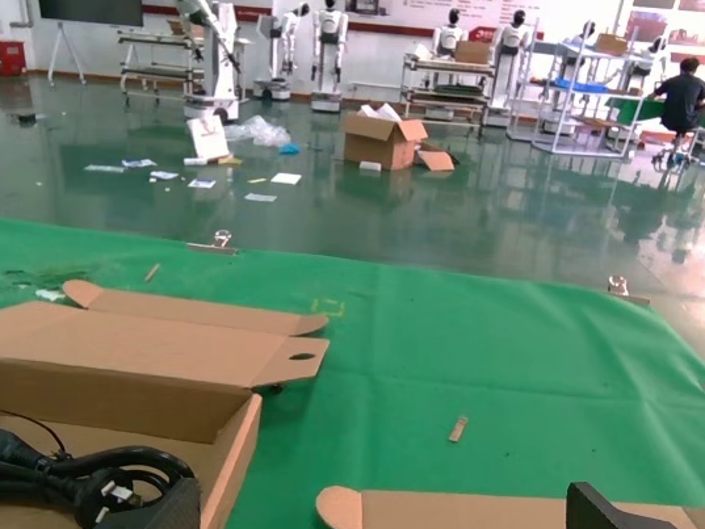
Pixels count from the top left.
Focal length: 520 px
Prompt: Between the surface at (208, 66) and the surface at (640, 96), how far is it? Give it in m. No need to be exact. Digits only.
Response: 4.15

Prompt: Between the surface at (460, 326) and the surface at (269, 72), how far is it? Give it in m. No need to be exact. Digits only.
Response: 5.67

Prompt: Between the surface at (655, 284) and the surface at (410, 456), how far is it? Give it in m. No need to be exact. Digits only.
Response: 2.95

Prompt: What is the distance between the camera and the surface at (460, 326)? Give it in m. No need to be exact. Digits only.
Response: 0.61

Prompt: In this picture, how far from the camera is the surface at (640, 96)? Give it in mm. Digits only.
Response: 4824

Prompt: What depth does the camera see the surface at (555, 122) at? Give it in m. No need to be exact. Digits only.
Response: 5.42

